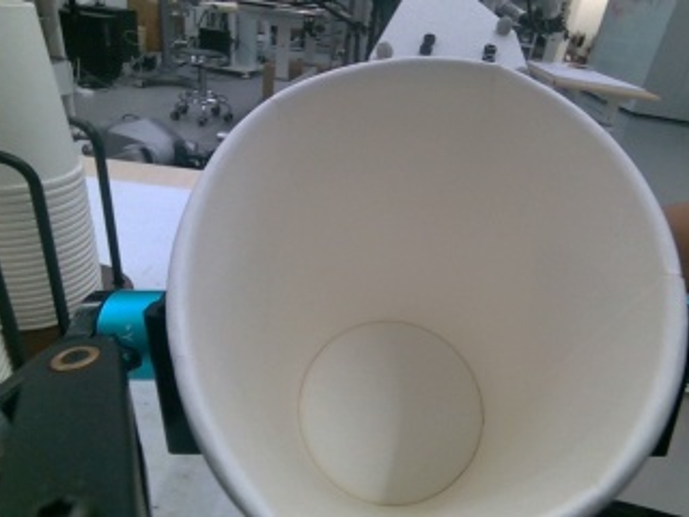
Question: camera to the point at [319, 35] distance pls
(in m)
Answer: 3.455

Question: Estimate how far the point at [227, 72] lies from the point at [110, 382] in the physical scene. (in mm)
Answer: 4493

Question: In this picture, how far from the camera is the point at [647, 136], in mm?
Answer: 4421

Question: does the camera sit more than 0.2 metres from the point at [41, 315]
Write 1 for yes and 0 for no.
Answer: 1

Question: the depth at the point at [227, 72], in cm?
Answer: 412.2

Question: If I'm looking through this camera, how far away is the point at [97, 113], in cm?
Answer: 297.4

